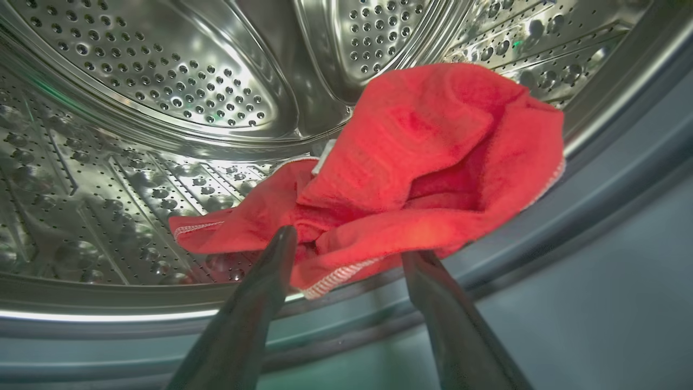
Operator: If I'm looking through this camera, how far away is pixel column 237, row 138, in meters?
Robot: 0.334m
